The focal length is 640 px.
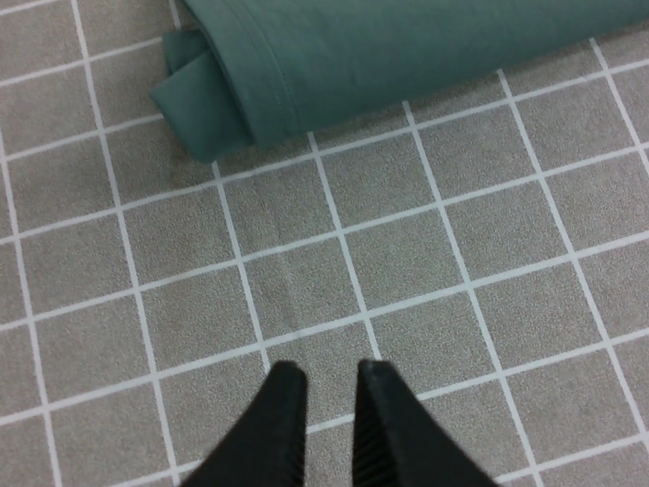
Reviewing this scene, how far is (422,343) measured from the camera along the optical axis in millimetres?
281

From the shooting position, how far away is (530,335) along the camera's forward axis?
0.922 ft

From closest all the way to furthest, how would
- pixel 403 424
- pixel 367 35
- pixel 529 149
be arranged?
pixel 403 424 → pixel 367 35 → pixel 529 149

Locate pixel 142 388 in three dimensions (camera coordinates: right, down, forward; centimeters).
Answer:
(-7.9, 6.3, 27.9)

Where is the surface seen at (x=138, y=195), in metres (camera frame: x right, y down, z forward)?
(-0.088, -0.023, 0.303)

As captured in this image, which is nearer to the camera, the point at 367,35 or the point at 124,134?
the point at 367,35

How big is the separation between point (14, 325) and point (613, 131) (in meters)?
0.290

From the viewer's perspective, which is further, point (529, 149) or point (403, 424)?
point (529, 149)

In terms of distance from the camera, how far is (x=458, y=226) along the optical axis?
11.60 inches

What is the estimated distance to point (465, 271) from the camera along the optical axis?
289 mm

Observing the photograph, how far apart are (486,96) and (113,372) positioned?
21.5 centimetres

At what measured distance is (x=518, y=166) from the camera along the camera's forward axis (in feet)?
0.990

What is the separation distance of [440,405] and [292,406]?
0.629 ft

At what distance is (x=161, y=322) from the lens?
0.286 metres

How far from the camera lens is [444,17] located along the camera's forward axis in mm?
275

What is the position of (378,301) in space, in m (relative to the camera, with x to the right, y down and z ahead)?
(0.024, 0.026, 0.286)

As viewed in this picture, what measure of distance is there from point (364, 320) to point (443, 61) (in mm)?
119

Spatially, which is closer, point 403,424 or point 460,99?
point 403,424

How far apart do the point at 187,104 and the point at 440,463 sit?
0.223m

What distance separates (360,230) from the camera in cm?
29.5

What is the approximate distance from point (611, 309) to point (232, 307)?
0.167 m

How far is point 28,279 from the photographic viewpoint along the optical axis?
293 mm

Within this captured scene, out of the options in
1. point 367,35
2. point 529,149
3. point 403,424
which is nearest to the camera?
point 403,424
